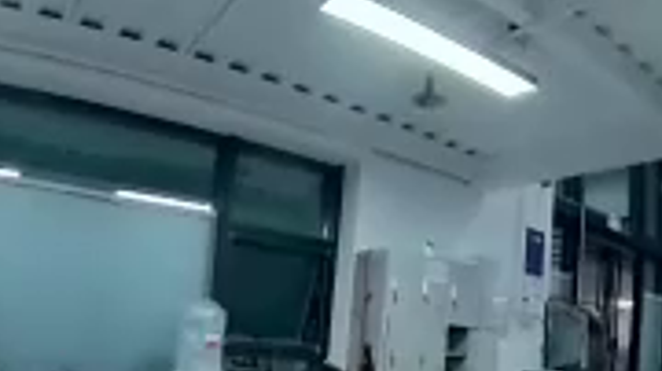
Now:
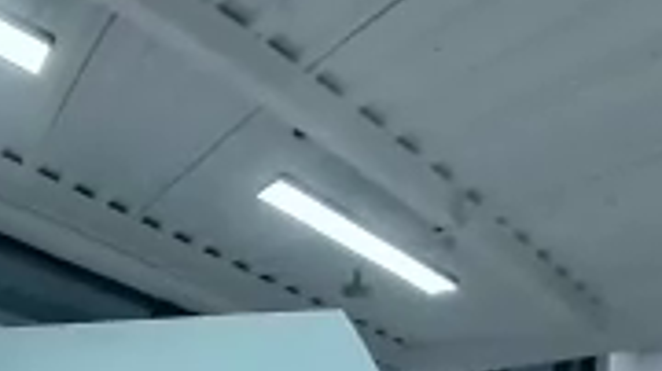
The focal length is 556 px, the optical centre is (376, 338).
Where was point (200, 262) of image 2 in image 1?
[259, 90]
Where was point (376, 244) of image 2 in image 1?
[448, 46]
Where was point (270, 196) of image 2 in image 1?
[330, 8]
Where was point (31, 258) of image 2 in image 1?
[85, 113]
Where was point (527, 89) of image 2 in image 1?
out of view
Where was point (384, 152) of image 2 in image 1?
out of view
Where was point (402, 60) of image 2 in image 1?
out of view
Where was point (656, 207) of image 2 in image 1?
out of view
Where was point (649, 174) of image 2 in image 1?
out of view
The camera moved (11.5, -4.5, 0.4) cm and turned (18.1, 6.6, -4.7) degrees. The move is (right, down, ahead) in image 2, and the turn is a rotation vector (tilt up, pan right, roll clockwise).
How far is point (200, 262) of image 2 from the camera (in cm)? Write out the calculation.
Same point in image 1: (259, 90)
Lens distortion: too large to triangulate
Depth by eye ≈ 396.2 cm
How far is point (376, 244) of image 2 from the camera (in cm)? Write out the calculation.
Same point in image 1: (448, 46)
Lens distortion: too large to triangulate
Depth by eye ≈ 271.8 cm
